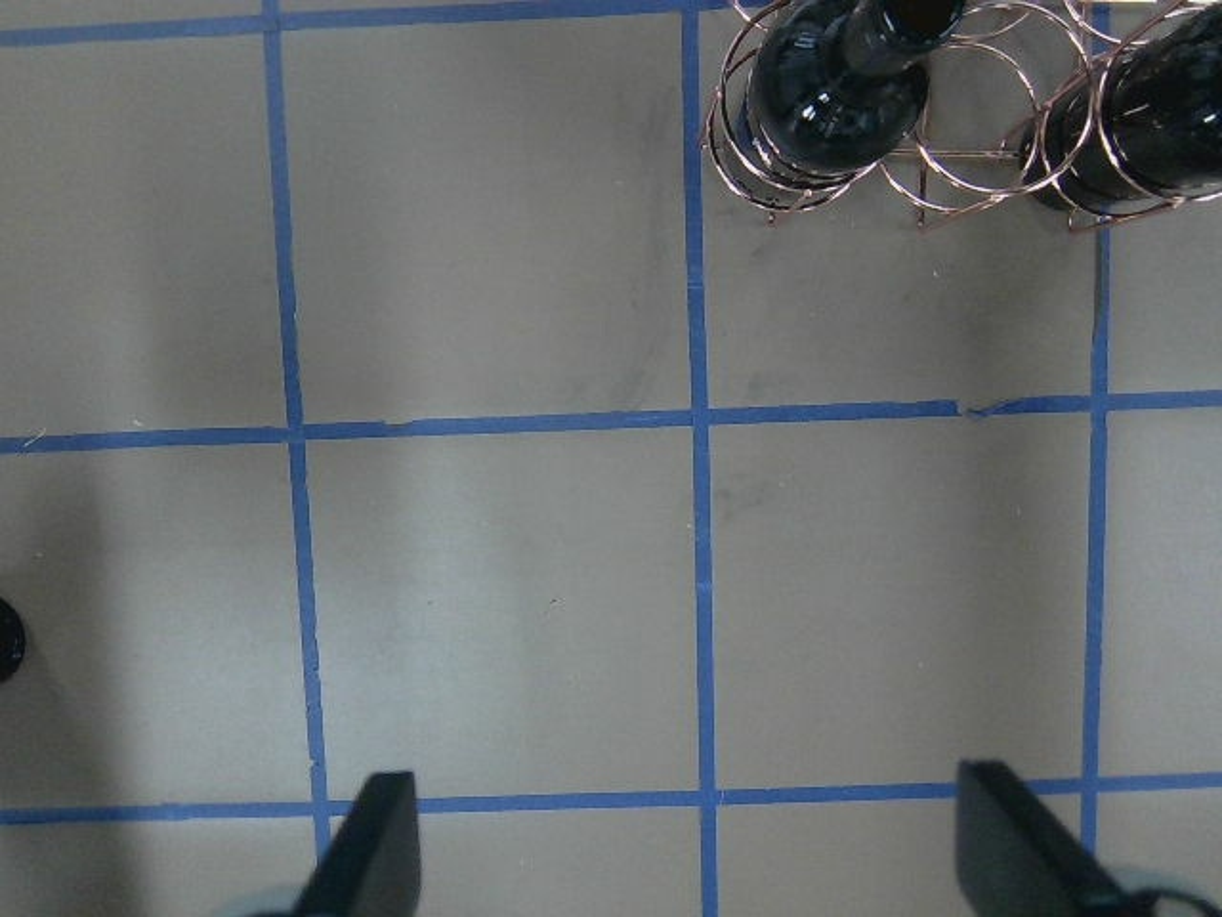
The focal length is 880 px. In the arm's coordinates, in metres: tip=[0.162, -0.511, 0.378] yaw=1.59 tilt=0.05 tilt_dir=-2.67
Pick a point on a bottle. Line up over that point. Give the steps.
Bottle: at (837, 90)
Going straight down, the gripper lands at: (652, 526)
Gap right in the picture: about 0.070 m
Gap up in the picture: about 0.190 m
Picture right, in the arm's axes = (cos(yaw), sin(yaw)) = (cos(1.59), sin(1.59)) = (-0.019, 1.000)
Picture up, in the arm's axes = (-sin(yaw), cos(yaw)) = (-1.000, -0.019)
Move = gap right * picture right + gap up * picture up = 0.070 * (-0.019, 1.000) + 0.190 * (-1.000, -0.019) = (-0.191, 0.066) m
Target = tip + move = (0.162, -0.511) + (-0.191, 0.066) = (-0.029, -0.445) m
Distance to move = sqrt((-0.191)^2 + 0.066^2) = 0.202 m
Lined up before moving (within 0.02 m)? 0.202 >= 0.02, so no
